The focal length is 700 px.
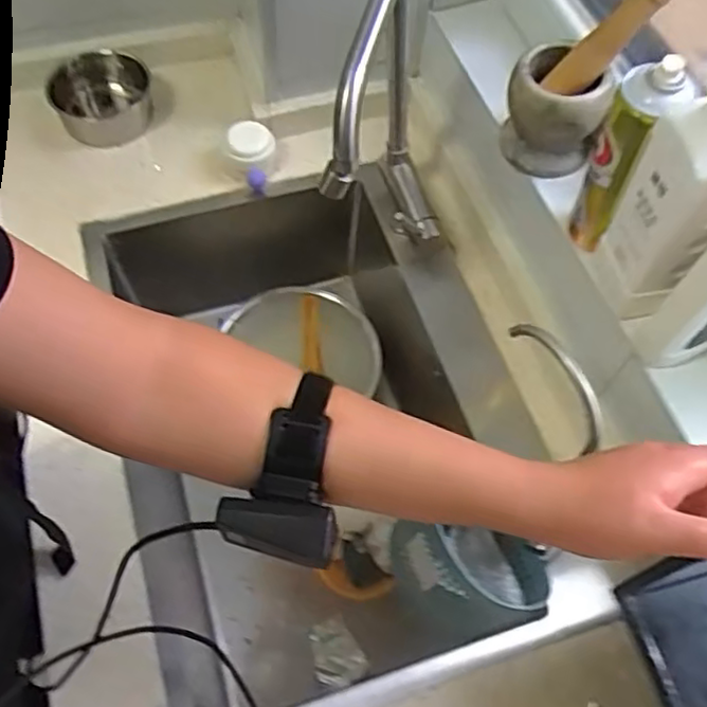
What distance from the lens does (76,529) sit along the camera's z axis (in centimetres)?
71.1

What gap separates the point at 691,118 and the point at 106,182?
70.0cm

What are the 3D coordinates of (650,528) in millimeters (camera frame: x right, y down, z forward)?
(164, 97, 389)

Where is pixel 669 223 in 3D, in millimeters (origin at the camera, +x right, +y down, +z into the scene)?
(268, -110, 596)

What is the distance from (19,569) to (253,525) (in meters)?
0.386

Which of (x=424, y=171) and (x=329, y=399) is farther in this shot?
(x=424, y=171)

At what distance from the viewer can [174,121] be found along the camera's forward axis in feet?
3.163

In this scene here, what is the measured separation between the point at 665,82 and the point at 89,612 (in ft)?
2.281

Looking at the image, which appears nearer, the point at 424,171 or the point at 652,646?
the point at 652,646

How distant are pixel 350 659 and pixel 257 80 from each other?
2.480ft

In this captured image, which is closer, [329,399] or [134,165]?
[329,399]

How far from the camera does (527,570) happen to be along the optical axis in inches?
27.76

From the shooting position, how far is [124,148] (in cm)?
94.6

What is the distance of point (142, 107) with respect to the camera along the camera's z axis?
3.156ft

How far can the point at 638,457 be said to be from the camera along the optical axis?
411 millimetres

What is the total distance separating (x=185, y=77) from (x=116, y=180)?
0.707 feet

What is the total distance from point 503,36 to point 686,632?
0.706 meters

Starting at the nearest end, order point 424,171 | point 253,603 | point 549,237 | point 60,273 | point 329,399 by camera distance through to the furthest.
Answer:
point 60,273 → point 329,399 → point 549,237 → point 253,603 → point 424,171

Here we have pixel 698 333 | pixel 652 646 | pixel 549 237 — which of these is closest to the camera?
pixel 652 646

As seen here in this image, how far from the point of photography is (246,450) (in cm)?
41.9

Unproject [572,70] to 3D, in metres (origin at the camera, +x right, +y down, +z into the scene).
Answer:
(0.225, -0.292, 0.724)

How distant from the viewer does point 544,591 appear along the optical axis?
690 mm

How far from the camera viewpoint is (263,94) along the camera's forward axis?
948 millimetres
